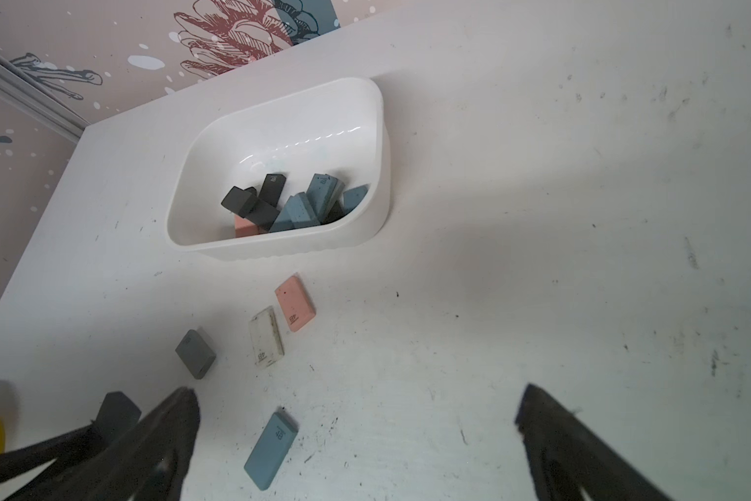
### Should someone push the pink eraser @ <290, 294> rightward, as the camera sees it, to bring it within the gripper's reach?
yes

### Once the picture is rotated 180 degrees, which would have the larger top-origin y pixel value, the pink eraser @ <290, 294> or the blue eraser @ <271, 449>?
the pink eraser

